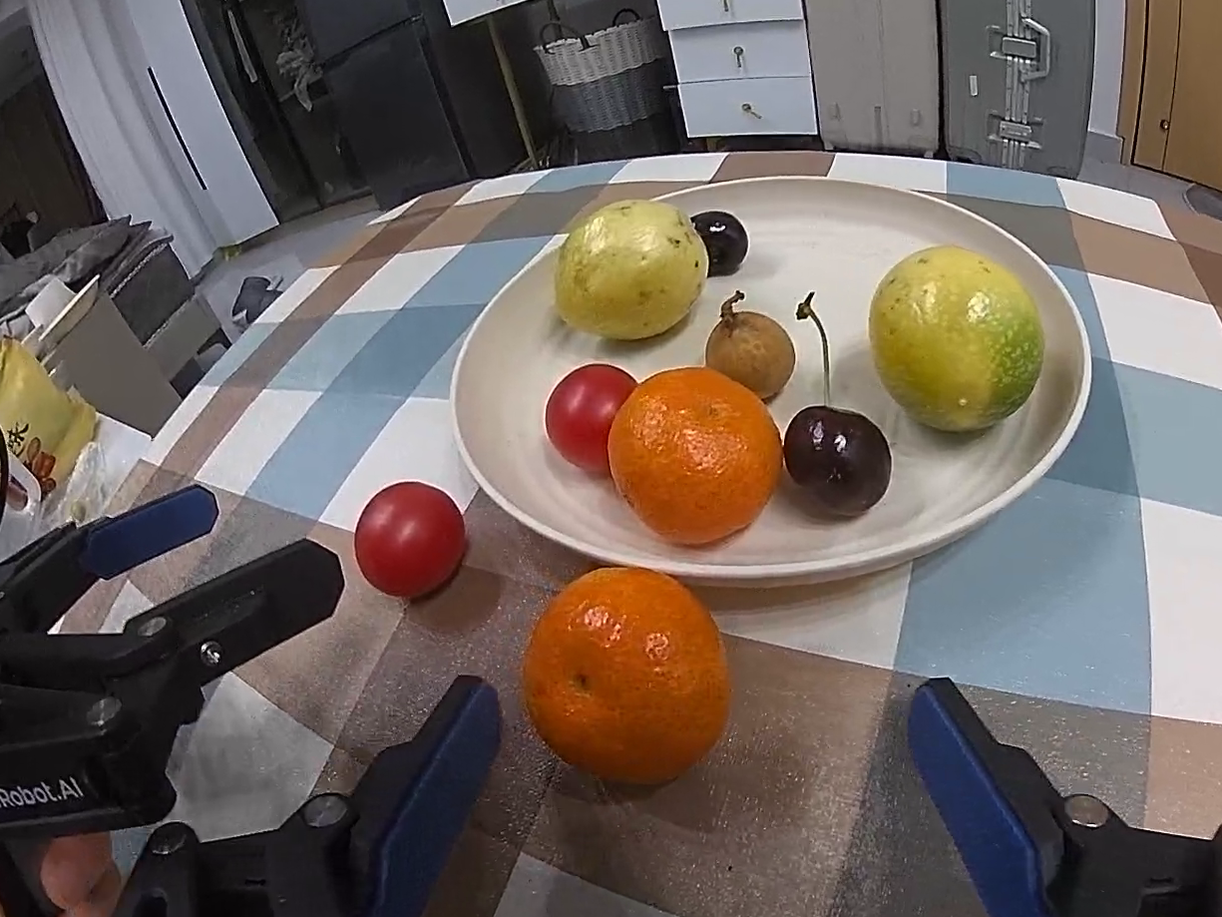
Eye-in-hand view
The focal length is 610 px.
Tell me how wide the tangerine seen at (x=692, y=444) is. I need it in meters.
0.039 meters
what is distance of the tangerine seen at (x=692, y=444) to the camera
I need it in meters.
0.128 meters
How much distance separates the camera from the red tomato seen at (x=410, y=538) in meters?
0.145 meters
